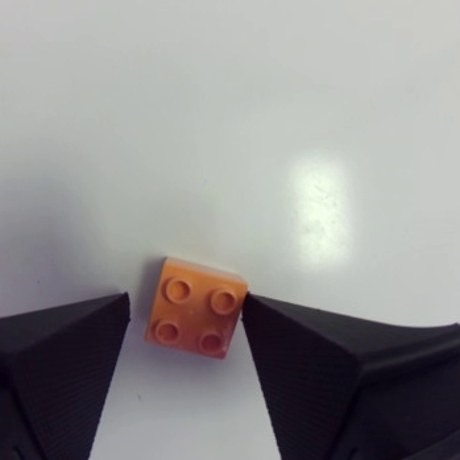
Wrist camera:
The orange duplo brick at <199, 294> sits 0.105m from the camera.
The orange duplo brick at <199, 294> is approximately 0.032m in width.
